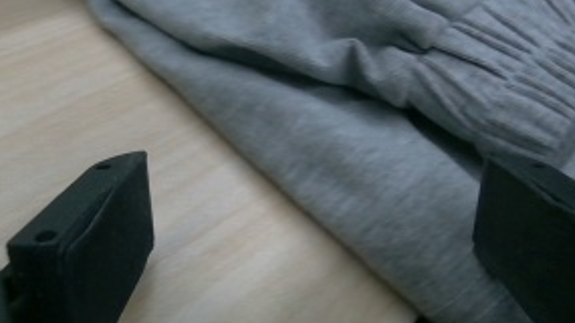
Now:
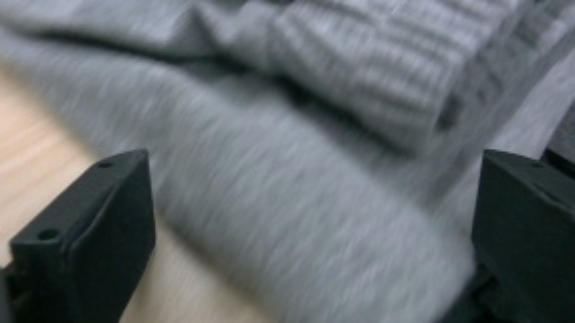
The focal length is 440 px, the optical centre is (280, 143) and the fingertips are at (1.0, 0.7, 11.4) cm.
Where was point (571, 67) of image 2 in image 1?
out of view
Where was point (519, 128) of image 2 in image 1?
out of view
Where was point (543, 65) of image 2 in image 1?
out of view
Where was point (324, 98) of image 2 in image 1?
[450, 129]
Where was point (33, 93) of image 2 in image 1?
[186, 99]
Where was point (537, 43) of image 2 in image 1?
out of view
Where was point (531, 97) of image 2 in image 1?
out of view
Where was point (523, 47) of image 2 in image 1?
out of view
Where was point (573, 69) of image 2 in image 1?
out of view
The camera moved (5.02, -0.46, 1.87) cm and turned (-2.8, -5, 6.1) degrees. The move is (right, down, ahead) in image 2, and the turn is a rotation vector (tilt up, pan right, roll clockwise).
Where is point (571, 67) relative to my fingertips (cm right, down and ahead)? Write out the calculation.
In image 1: out of view, so can't triangulate
Depth ≈ 14.5 cm
Right of the camera = (x − centre x) × depth ÷ focal length = (571 − 280) × 14.5 ÷ 440 = 9.6 cm
Down from the camera = (y − centre y) × depth ÷ focal length = (67 − 143) × 14.5 ÷ 440 = -2.5 cm
Offset = (right, down, depth) − fingertips = (9.6, -2.5, 14.5) − (1.0, 0.7, 11.4) = (8.6, -3.2, 3.1) cm
Between the fingers? no
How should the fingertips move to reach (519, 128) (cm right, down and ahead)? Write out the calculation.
In image 1: out of view, so can't triangulate
Depth ≈ 12.4 cm
Right of the camera = (x − centre x) × depth ÷ focal length = (519 − 280) × 12.4 ÷ 440 = 6.7 cm
Down from the camera = (y − centre y) × depth ÷ focal length = (128 − 143) × 12.4 ÷ 440 = -0.4 cm
Offset = (right, down, depth) − fingertips = (6.7, -0.4, 12.4) − (1.0, 0.7, 11.4) = (5.7, -1.1, 1.0) cm
Between the fingers? no
